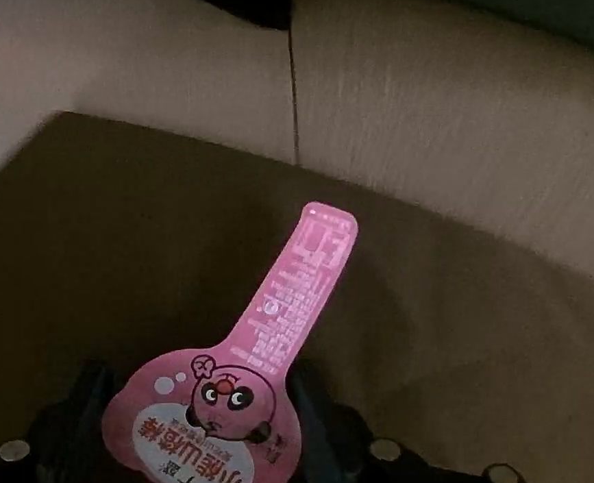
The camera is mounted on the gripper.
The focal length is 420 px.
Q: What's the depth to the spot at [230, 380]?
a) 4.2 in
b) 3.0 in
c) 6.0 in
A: a
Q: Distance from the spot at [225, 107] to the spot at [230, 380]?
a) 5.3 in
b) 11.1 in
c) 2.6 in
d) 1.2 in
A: a
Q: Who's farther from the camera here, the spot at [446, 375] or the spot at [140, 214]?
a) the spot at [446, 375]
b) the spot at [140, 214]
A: b
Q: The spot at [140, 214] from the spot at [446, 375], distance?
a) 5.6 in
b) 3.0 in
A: a
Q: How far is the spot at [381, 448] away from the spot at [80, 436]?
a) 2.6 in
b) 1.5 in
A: a
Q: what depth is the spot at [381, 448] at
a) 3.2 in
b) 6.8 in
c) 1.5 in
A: a
